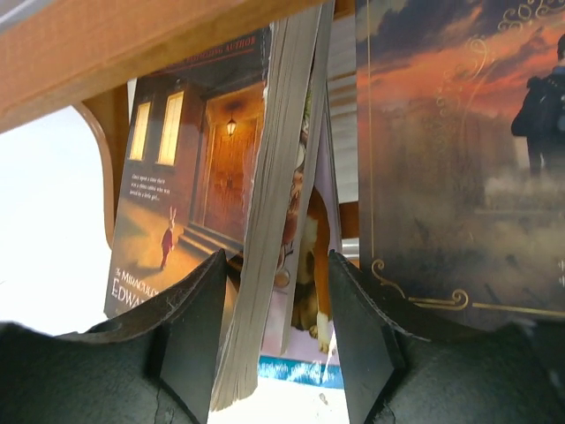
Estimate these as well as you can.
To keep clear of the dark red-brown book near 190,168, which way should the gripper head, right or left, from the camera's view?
right
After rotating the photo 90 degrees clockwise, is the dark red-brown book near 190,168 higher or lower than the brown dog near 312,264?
higher
